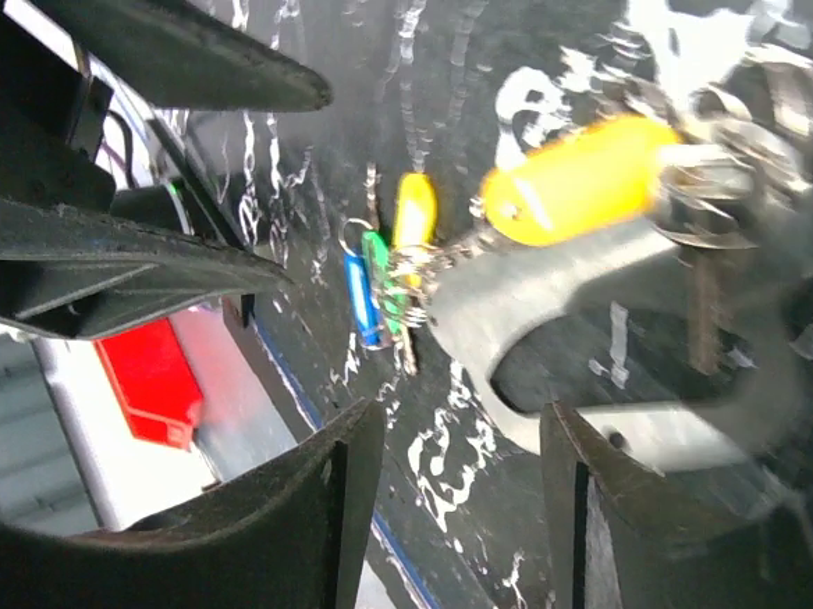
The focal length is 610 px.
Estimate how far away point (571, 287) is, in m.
0.18
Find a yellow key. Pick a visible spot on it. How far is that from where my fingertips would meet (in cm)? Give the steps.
Where the fingertips would meet: pixel (457, 411), depth ≈ 14.9 cm
Yellow key: pixel (577, 188), depth ≈ 13.6 cm
Forward = object depth - fingertip depth = 13.6 - 14.9 = -1.3 cm
Right of the fingertips ≈ 2.7 cm
Down from the fingertips ≈ -5.2 cm
Distance = √(forward² + right² + down²) = √((-1.3)² + 2.7² + (-5.2)²) = 6.0 cm
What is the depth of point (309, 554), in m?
0.09
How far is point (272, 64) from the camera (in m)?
0.18
